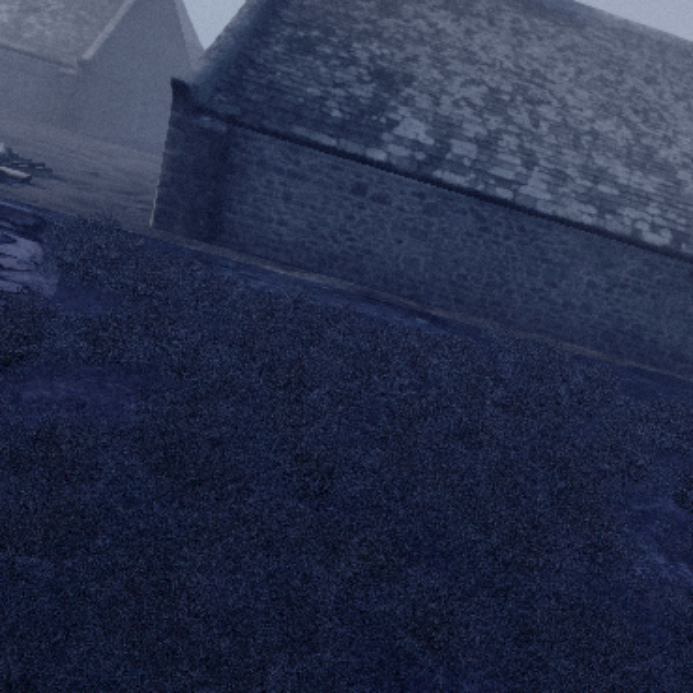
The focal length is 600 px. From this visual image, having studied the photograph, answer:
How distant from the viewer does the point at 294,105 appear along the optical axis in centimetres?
1422

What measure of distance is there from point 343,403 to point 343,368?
918mm

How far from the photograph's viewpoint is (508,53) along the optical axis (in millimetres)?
15996

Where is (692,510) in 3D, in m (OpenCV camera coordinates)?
(4.21, 2.00, 6.70)

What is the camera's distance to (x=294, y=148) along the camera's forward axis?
46.0ft

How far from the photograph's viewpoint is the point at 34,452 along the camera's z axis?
4687mm

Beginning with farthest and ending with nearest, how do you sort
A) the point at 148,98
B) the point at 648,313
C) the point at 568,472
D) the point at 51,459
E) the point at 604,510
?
the point at 148,98 → the point at 648,313 → the point at 568,472 → the point at 604,510 → the point at 51,459

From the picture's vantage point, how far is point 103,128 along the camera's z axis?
3291cm

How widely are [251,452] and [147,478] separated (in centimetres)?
105

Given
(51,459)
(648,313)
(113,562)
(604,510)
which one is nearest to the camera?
(113,562)

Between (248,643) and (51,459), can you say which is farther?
(51,459)

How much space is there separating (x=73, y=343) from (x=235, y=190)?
28.0 ft

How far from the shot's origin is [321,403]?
20.8ft

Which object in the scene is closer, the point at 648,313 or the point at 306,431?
the point at 306,431

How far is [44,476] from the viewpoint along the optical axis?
4475 millimetres

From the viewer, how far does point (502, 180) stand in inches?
537

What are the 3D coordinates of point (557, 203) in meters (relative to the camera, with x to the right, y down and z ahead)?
(4.99, -3.38, 13.44)

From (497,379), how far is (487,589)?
188 inches

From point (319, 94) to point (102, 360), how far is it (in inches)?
392

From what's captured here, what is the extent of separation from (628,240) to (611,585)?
1050 centimetres

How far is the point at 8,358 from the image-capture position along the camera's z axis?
644cm

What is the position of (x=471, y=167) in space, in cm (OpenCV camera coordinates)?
(299, -421, 1377)

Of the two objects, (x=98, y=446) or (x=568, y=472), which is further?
(x=568, y=472)
